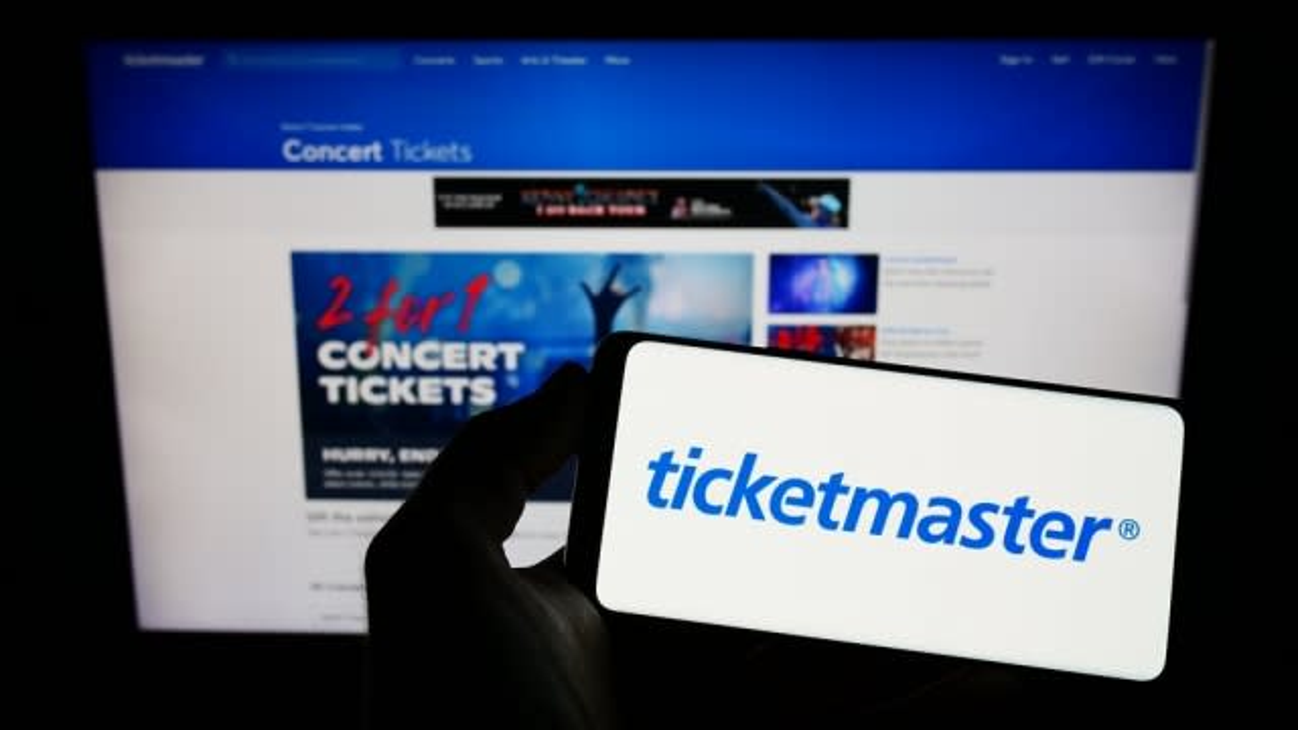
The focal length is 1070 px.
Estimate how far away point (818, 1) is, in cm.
40.5
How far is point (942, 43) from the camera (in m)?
0.413
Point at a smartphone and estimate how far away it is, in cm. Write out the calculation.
Location: (877, 503)
Edges: (579, 461), (1175, 540)
Span in pixels = √((1175 − 579)² + (540 − 461)²) = 601 px
Physical span ≈ 17.1 cm
Distance = focal length × physical span ÷ span in pixels = 1070 × 17.1 ÷ 601 = 30.4 cm
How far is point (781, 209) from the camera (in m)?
0.426
